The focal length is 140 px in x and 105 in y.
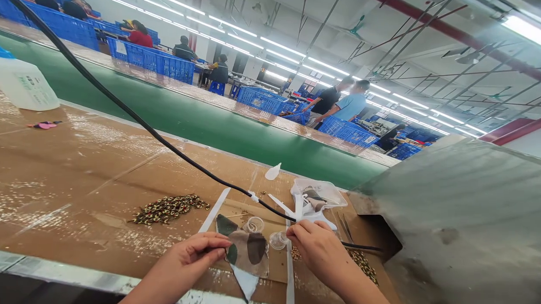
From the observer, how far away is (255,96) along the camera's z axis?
4.233 feet

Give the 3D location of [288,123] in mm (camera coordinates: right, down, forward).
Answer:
(156, -333, 1215)

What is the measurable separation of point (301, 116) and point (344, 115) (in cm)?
63.1

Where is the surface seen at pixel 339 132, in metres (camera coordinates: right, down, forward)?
(0.740, -0.275, 1.509)

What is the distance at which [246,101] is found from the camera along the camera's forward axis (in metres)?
1.318

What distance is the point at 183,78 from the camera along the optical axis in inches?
59.45

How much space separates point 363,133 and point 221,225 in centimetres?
173.3

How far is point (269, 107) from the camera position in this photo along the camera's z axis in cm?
134.2

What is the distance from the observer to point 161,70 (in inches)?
48.10

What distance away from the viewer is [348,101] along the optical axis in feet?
5.918

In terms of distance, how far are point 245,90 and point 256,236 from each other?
4.641 ft

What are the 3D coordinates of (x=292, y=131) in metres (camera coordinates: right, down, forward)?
(0.173, -0.222, 1.106)

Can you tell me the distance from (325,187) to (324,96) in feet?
8.012

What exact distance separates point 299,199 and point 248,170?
20.3 cm

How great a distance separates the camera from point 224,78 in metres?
3.026

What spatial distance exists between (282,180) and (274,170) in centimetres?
8.2

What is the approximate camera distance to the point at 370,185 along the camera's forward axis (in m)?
0.517

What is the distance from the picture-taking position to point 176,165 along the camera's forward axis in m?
0.381
